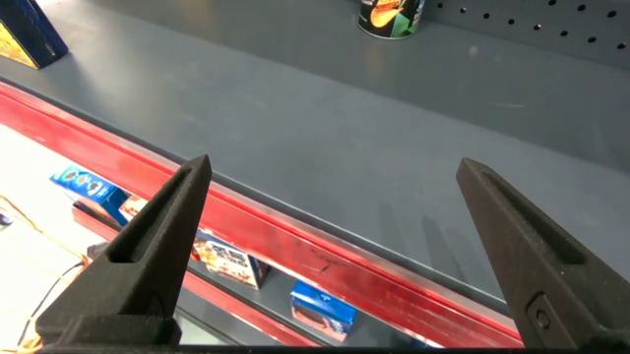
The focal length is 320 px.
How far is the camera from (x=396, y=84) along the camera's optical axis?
0.28 m

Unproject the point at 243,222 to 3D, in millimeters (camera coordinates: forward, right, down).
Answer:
(217, -47, 31)

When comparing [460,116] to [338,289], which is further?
[460,116]

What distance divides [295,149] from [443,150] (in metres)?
0.11

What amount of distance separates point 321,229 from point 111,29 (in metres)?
0.31

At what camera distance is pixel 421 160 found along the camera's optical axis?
23.0 cm

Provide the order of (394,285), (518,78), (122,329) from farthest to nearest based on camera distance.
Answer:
(518,78) > (394,285) > (122,329)

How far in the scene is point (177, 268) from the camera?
91 millimetres

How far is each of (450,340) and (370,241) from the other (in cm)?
7.4

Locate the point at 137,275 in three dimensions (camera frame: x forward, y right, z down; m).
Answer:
(0.071, -0.039, 0.022)

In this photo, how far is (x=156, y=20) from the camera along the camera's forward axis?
0.34 meters

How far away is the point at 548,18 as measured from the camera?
0.31 meters

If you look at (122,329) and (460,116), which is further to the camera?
(460,116)

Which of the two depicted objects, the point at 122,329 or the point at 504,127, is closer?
the point at 122,329

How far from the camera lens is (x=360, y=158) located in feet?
0.75

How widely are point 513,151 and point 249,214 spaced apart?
0.646 ft

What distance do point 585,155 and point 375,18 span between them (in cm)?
21.9

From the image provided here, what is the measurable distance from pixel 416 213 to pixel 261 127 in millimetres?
130

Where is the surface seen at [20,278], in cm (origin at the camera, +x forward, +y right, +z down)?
(110.8, -102.0, 35.7)

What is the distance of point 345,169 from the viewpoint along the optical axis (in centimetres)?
22.3

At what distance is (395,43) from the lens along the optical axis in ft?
1.06

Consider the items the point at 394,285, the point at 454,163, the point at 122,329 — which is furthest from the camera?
the point at 454,163

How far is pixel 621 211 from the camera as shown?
208 mm
